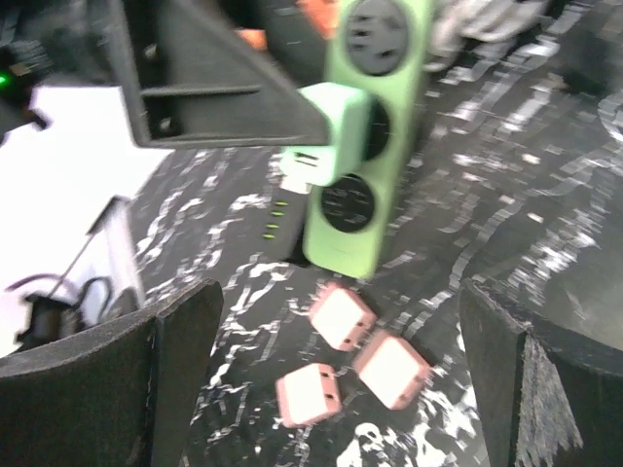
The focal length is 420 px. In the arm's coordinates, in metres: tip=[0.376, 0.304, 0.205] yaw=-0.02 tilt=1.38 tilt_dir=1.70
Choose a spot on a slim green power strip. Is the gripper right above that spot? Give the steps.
Slim green power strip: at (378, 46)
Where the gripper would land: (506, 360)
Error right in the image ≈ 0.015 m (measured in the arm's xy plane; from this camera angle, the point appears left of the landing spot)
Error up in the image ≈ 0.123 m
Image right, in the arm's axes = (cos(yaw), sin(yaw)) = (cos(-0.02), sin(-0.02)) = (1.000, -0.020)
Image up, in the arm's axes = (-sin(yaw), cos(yaw)) = (0.020, 1.000)
Move = error right · image right + error up · image up = 0.015 · (1.000, -0.020) + 0.123 · (0.020, 1.000) = (0.017, 0.123) m
Target = tip + move = (0.376, 0.304) + (0.017, 0.123) = (0.393, 0.427) m
Distance to move = √(0.017² + 0.123²) = 0.124 m
Lined up (within 0.02 m)? 0.124 ≥ 0.02, so no
